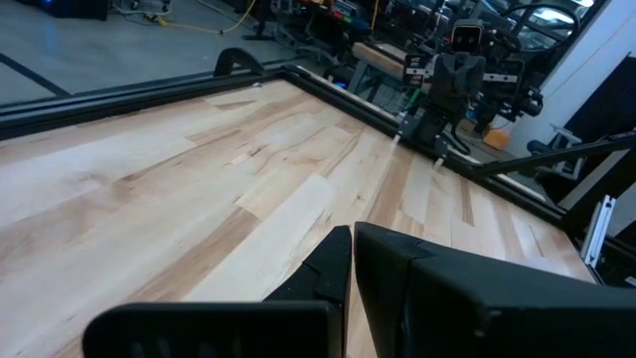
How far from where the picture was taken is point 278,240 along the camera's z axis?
340mm

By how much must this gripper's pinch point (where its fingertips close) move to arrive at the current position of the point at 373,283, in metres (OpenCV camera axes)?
(0.002, 0.005, -0.033)

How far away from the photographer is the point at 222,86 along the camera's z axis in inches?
23.82

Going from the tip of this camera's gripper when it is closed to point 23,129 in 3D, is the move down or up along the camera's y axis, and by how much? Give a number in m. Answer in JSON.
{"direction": "up", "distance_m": 0.070}

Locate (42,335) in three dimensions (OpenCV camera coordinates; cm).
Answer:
(-16.2, 8.9, 18.6)

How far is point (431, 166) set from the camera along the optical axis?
0.72 metres

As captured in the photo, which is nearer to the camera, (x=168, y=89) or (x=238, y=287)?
(x=238, y=287)

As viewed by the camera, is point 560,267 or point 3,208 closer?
point 3,208

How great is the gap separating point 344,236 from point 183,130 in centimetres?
41.8

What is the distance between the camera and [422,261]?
0.202 ft

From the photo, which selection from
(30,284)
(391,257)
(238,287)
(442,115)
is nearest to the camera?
(391,257)

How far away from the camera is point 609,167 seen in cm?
65.7

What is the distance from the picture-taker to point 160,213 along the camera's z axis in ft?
1.00

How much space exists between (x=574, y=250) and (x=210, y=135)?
726mm

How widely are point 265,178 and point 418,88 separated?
35.2 centimetres

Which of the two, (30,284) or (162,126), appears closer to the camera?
(30,284)

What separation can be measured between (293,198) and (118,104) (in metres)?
0.25

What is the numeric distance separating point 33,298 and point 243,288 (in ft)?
0.45

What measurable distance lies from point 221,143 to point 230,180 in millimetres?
91

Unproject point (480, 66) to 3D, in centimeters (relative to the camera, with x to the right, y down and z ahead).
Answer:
(27.5, -20.0, 55.0)

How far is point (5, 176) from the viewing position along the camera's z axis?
0.874ft

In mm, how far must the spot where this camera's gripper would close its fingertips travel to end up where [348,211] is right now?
334

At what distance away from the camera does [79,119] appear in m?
0.36

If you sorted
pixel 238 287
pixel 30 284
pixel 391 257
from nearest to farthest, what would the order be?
pixel 391 257, pixel 30 284, pixel 238 287

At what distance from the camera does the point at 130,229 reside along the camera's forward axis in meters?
0.28

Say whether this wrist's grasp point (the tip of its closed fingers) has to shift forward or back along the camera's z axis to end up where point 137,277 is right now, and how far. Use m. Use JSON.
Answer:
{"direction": "forward", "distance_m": 0.131}

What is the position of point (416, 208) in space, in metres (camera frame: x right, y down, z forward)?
(0.156, 0.042, 0.521)
